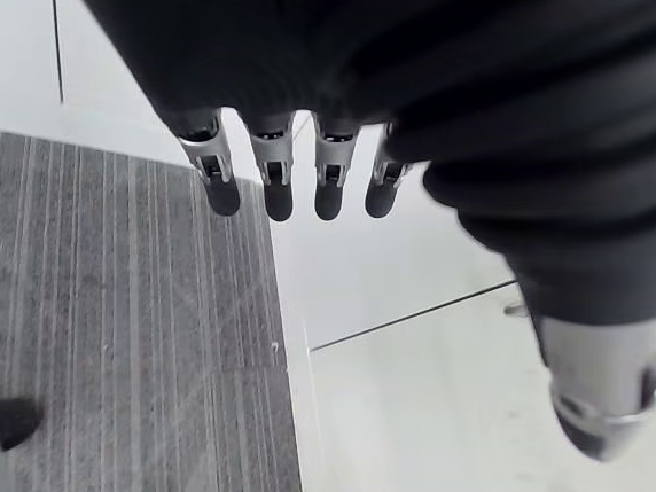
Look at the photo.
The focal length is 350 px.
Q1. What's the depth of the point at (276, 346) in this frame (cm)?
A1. 70.8

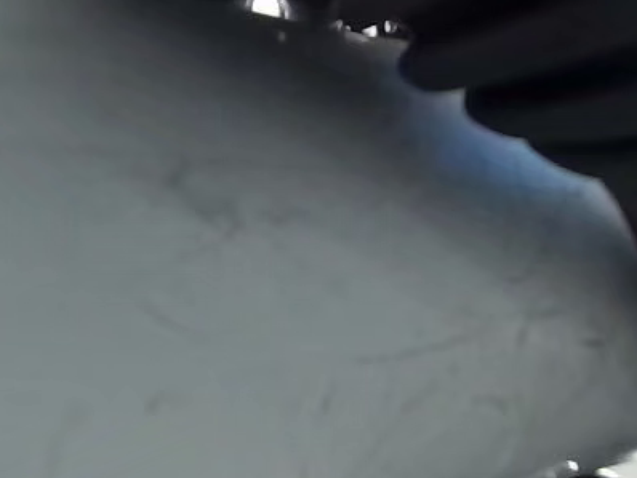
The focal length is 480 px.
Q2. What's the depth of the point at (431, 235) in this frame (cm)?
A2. 7.6

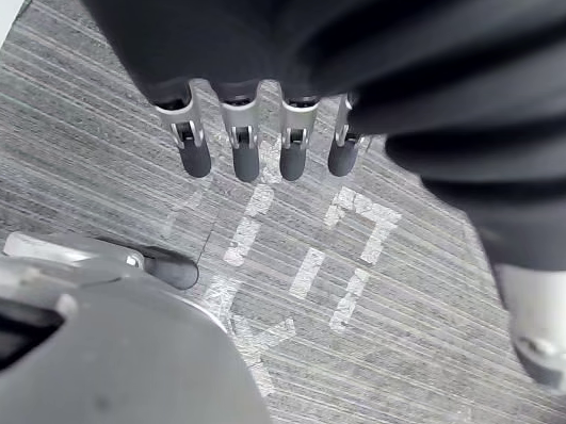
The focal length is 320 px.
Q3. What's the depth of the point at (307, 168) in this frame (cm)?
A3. 64.8

